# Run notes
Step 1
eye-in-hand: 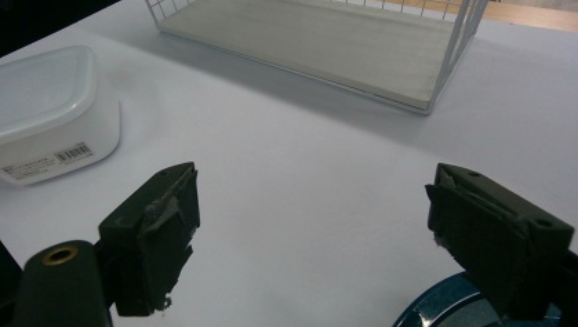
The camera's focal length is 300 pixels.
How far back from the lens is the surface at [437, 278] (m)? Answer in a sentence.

Seen from the camera, the surface at [437, 278] lies at a depth of 0.191 metres.

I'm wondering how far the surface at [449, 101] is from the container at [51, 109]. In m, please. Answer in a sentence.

The surface at [449, 101] lies at a distance from the container at [51, 109] of about 0.350 metres.

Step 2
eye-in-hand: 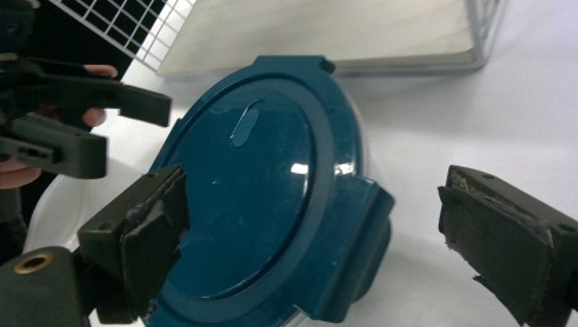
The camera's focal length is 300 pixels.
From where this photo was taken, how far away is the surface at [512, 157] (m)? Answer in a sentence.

As far as I can tell, the surface at [512, 157] is 0.143 metres from the camera.

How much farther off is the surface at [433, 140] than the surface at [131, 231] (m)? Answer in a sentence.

Subtracting the depth of the surface at [131, 231] from that of the surface at [433, 140] gives 0.107 metres.

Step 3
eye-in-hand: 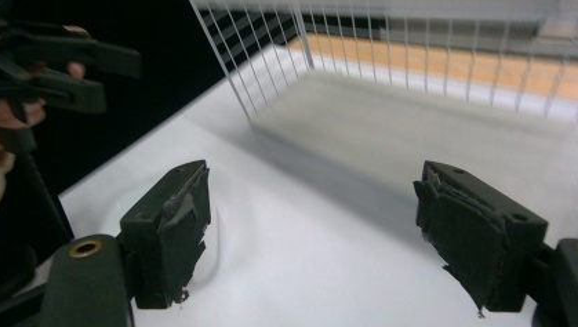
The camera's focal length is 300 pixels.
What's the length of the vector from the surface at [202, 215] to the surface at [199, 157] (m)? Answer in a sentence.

The Euclidean distance from the surface at [202, 215] to the surface at [199, 157] measures 0.384 metres.

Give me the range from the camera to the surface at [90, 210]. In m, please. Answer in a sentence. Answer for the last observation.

From the lens, the surface at [90, 210] is about 0.442 metres away.

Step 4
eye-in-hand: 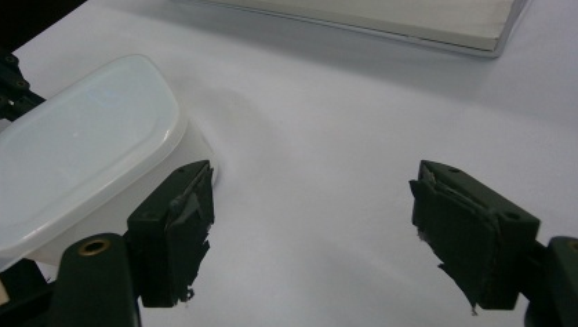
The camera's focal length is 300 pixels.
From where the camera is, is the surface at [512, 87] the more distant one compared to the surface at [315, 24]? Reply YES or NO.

NO

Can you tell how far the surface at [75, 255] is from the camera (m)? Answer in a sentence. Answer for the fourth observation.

Relative to the camera, the surface at [75, 255] sits at a depth of 0.063 metres.

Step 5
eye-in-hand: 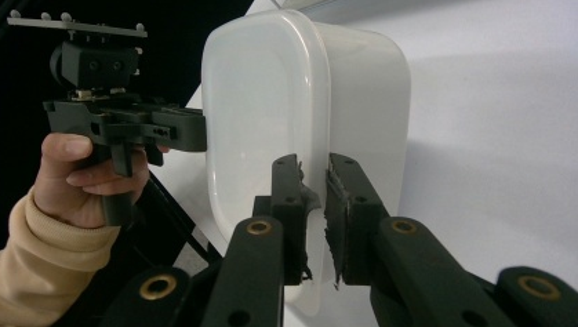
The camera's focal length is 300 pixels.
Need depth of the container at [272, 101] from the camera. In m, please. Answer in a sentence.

As far as I can tell, the container at [272, 101] is 0.132 metres from the camera.

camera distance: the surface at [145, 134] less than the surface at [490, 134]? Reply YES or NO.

NO

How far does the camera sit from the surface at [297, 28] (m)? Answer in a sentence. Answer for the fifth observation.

The surface at [297, 28] lies at roughly 0.104 metres from the camera.

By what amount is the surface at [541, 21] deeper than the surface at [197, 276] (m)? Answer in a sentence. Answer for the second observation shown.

From the viewpoint, the surface at [541, 21] is farther than the surface at [197, 276] by approximately 0.027 metres.

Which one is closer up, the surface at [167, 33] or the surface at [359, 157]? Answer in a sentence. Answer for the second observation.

Looking at the surface at [167, 33] and the surface at [359, 157], the camera sits closer to the surface at [359, 157].

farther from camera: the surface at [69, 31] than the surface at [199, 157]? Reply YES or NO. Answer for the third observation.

NO

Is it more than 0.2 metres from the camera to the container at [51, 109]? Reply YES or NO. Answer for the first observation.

YES

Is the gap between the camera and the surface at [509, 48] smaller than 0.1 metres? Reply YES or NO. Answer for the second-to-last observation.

NO

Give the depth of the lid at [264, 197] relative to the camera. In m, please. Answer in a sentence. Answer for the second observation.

The lid at [264, 197] sits 0.128 metres from the camera.

